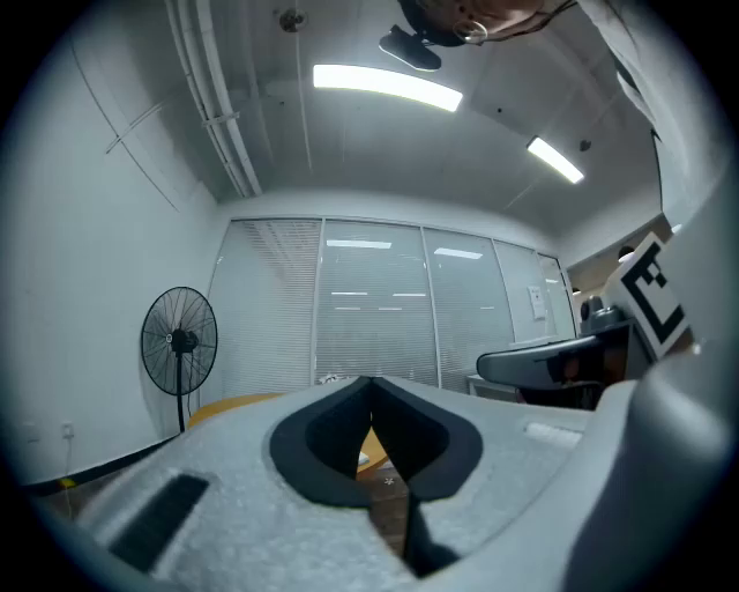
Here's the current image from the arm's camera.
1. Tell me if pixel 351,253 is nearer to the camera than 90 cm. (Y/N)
N
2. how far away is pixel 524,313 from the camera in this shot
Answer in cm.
186.4 cm
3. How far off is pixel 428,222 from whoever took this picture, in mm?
2005 mm
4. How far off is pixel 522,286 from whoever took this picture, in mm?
2011 mm
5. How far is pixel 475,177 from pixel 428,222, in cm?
166.0 cm
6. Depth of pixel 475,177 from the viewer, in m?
2.445 m
